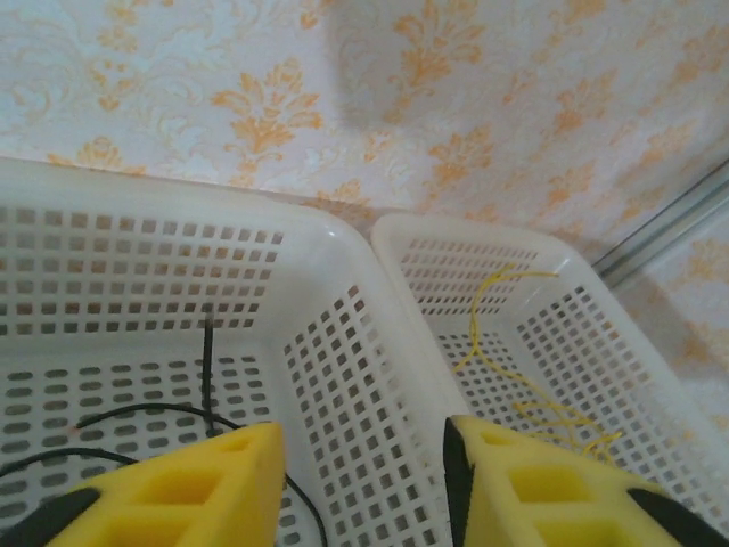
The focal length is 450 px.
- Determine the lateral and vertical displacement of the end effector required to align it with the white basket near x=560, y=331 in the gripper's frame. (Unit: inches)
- It's 7.6 inches right and 6.6 inches down in the gripper's frame.
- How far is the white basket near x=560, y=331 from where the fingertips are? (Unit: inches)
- Around 15.6 inches, I'd say.
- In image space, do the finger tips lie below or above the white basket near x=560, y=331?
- The finger tips appear below the white basket near x=560, y=331 in the image.
